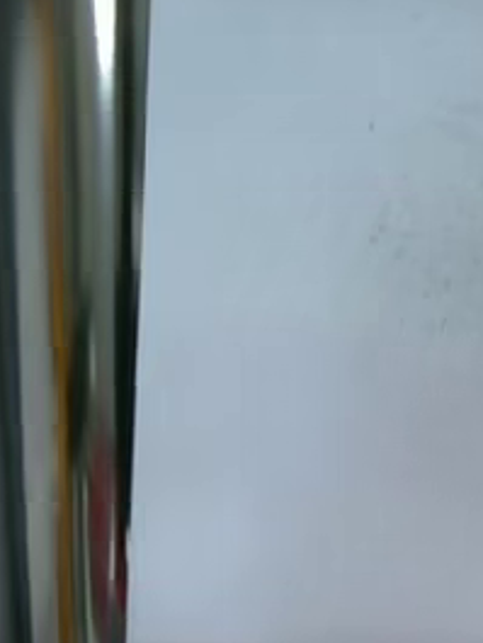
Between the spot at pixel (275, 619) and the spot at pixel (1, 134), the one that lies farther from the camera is the spot at pixel (275, 619).
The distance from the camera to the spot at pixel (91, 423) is 13 cm.
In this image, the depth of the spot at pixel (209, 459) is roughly 13 cm.
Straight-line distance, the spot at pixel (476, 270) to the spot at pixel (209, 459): 4 cm.
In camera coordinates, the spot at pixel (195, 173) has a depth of 12 cm.
